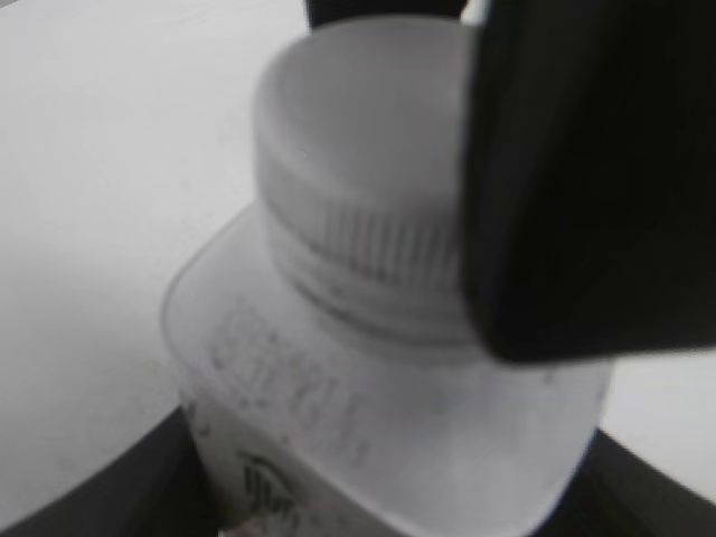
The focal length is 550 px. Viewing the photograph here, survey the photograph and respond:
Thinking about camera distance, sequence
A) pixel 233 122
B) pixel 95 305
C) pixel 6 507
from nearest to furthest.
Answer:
pixel 6 507
pixel 95 305
pixel 233 122

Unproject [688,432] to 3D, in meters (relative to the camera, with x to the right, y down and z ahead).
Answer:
(0.105, 0.057, 0.177)

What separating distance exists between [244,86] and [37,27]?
11.7cm

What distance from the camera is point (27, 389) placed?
0.154 meters

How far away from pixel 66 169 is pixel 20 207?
2.5 cm

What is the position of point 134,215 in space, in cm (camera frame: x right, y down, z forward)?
(-8.6, -1.4, 20.9)

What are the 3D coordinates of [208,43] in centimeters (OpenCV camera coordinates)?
(-8.6, -11.8, 31.1)

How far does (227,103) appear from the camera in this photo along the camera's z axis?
0.271 m

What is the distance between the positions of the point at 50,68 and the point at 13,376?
176 mm

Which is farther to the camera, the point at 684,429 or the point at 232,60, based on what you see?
the point at 232,60

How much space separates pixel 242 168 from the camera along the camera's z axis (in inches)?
9.33

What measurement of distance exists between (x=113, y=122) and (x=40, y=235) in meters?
0.074

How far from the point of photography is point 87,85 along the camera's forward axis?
264 millimetres

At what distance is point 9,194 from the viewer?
0.207 m

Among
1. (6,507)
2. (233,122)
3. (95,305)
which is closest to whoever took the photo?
(6,507)

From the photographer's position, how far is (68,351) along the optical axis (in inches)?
6.50

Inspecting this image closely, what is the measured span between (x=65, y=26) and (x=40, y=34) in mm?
15

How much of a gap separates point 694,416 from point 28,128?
27.8 cm

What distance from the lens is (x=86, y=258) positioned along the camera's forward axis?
191mm

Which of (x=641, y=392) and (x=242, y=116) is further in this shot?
(x=242, y=116)

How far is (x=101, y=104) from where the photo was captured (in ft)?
0.838

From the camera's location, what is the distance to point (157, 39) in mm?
305

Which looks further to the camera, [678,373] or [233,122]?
[233,122]
